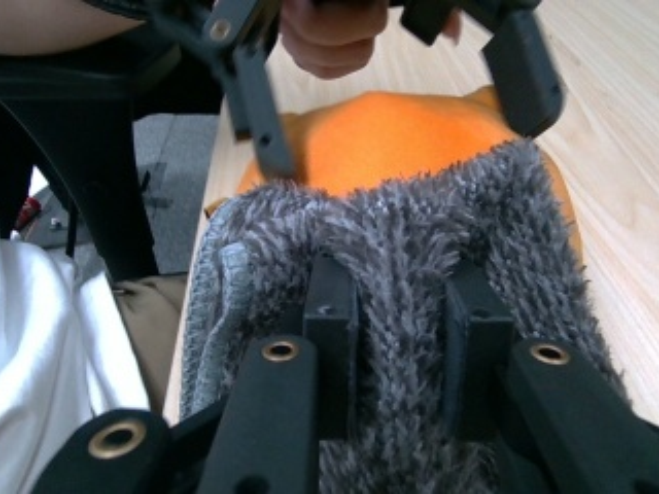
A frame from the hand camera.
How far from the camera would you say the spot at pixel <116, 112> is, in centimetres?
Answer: 39.2 centimeters
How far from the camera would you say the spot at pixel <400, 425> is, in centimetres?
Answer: 7.8 centimeters
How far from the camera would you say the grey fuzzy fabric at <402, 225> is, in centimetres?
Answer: 8.5 centimeters
